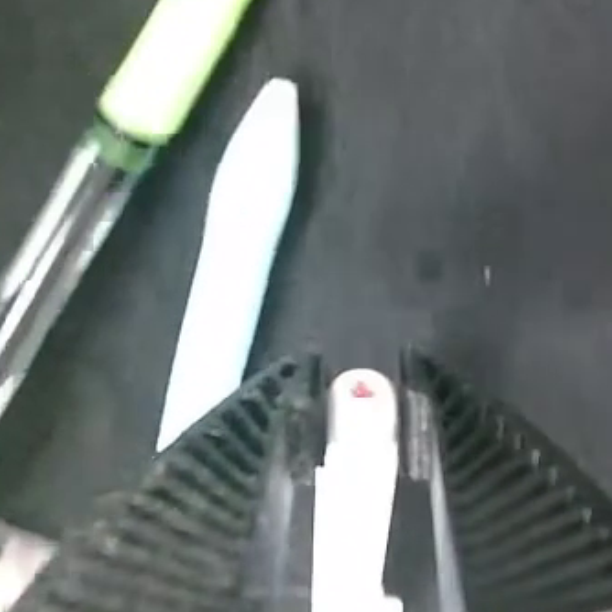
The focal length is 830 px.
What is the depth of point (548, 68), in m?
0.121
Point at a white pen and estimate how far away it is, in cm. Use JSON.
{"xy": [352, 501], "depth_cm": 12.8}
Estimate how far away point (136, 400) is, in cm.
15.7
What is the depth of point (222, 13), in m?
0.116
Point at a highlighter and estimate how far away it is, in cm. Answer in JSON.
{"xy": [105, 207], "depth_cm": 13.1}
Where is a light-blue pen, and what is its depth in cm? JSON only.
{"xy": [237, 253], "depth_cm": 13.3}
